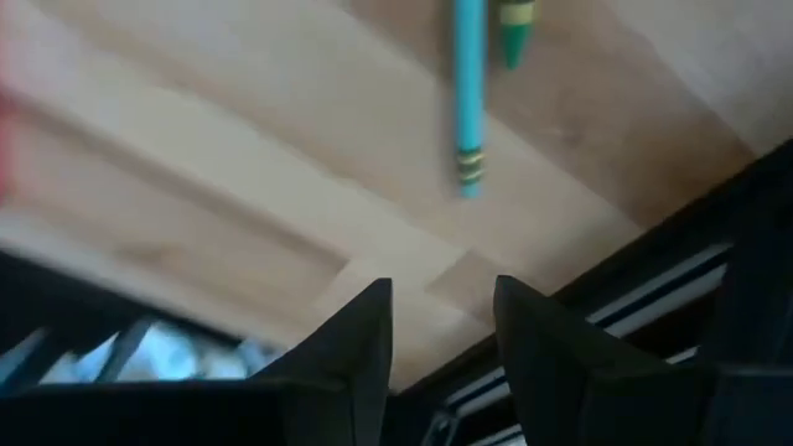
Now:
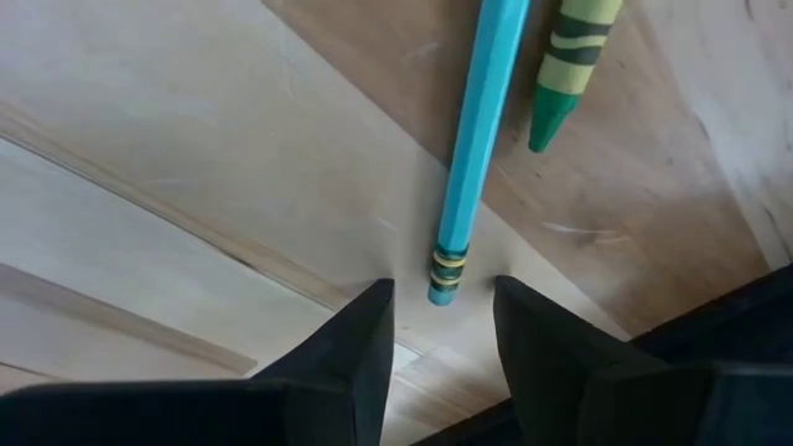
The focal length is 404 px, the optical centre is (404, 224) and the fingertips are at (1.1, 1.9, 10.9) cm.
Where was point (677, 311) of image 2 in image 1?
[682, 201]
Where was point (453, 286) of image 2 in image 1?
[476, 178]
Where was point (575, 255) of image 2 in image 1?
[569, 153]
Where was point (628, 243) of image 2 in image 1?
[613, 140]
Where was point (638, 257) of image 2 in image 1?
[627, 153]
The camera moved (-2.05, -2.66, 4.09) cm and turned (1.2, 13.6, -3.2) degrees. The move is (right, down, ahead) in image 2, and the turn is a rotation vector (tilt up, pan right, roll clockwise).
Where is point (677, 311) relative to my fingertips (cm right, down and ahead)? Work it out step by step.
In image 1: (682, 201)
Lens distortion: small
Without the rotation = (682, 201) rotated by (-1.2, -13.6, 3.2) degrees = (559, 223)
Disparity in x = 559 − 677 = -118 px
Pixels from centre = 559 − 404 = 155 px
Depth = (focal length × move right − pixels from centre × move ahead) ÷ disparity = (404 × (-2.05) − 155 × 4.09) ÷ (-118) = (-828.2 − 633.95) ÷ (-118) = -1462.15 ÷ (-118) = 12.4 cm
Right of the camera = (x − centre x) × depth ÷ focal length = (677 − 404) × 12.4 ÷ 404 = 8.4 cm
Down from the camera = (y − centre y) × depth ÷ focal length = (311 − 224) × 12.4 ÷ 404 = 2.7 cm
Offset = (right, down, depth) − fingertips = (8.4, 2.7, 12.4) − (1.1, 1.9, 10.9) = (7.3, 0.8, 1.5) cm
Would the fingertips close on that exact spot? no
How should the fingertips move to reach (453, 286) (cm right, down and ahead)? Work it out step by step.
In image 1: (476, 178)
Lens distortion: small
Without the rotation = (476, 178) rotated by (-1.2, -13.6, 3.2) degrees = (381, 189)
Disparity in y = 189 − 286 = -97 px
Pixels from centre = 189 − 224 = -35 px
Depth = (focal length × move down − pixels from centre × move ahead) ÷ disparity = (404 × (-2.66) − (-35) × 4.09) ÷ (-97) = (-1074.64 − (-143.15)) ÷ (-97) = -931.49 ÷ (-97) = 9.6 cm
Right of the camera = (x − centre x) × depth ÷ focal length = (453 − 404) × 9.6 ÷ 404 = 1.2 cm
Down from the camera = (y − centre y) × depth ÷ focal length = (286 − 224) × 9.6 ÷ 404 = 1.5 cm
Offset = (right, down, depth) − fingertips = (1.2, 1.5, 9.6) − (1.1, 1.9, 10.9) = (0.1, -0.4, -1.3) cm
Would the fingertips close on that exact spot? yes
